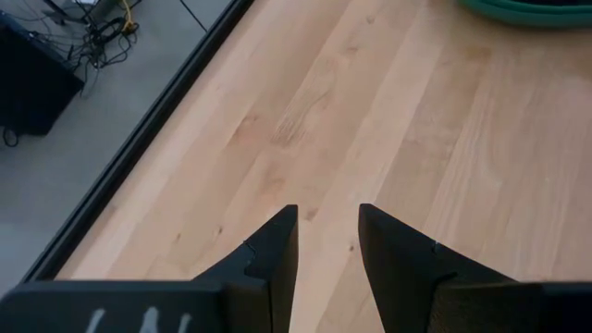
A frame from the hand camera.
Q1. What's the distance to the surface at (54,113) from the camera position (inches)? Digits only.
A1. 81.5

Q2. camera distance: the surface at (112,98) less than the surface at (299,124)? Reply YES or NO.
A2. NO

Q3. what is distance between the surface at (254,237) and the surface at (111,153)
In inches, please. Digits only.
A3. 80.4

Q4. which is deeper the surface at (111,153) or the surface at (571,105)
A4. surface at (111,153)

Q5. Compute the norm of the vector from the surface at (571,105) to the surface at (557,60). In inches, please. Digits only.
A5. 2.1

